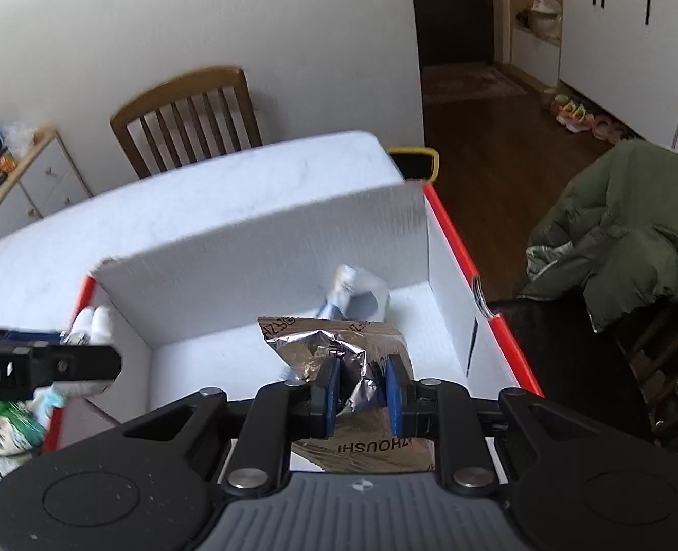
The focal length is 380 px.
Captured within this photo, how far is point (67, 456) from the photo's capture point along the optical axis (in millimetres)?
53

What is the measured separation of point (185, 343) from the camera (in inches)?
12.64

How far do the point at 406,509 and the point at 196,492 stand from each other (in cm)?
3.3

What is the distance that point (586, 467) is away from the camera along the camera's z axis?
0.050 metres

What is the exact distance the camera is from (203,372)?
0.300 meters

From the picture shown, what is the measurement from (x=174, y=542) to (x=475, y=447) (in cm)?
5.5

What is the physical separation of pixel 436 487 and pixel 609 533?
0.030 m

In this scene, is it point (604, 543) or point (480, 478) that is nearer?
point (604, 543)

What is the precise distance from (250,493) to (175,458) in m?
0.017

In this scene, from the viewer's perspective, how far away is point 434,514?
4.8 centimetres

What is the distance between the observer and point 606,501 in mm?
41

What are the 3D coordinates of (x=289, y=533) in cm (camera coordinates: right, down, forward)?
(-0.8, 3.6, 4.5)

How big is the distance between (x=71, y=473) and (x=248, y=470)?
0.112ft

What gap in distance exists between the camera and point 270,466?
61 mm

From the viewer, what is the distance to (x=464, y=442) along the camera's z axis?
6.7 centimetres

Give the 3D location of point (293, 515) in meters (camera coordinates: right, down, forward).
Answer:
(-0.007, 0.036, 0.049)

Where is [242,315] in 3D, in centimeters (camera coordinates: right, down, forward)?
(-8.1, 3.3, 31.1)

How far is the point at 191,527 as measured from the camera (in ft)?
0.143
